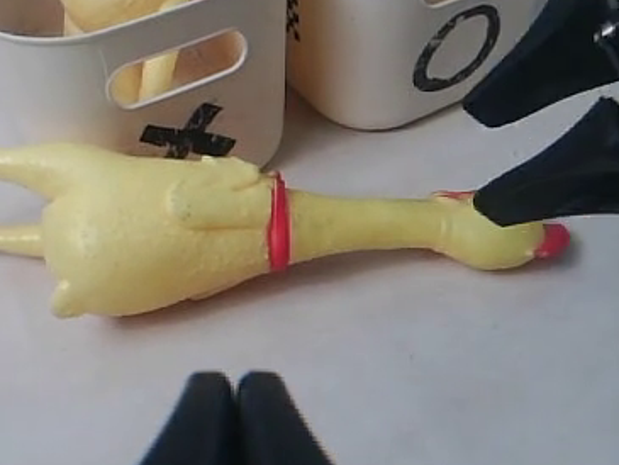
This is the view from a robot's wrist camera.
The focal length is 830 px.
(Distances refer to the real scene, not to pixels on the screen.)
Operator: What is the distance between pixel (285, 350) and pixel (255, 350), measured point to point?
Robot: 1.6 centimetres
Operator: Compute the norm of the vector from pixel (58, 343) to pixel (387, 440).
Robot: 17.8 centimetres
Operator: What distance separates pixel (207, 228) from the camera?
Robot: 40.4 centimetres
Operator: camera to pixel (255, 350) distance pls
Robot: 43.6 centimetres
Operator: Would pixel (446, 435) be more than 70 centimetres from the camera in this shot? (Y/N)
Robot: N
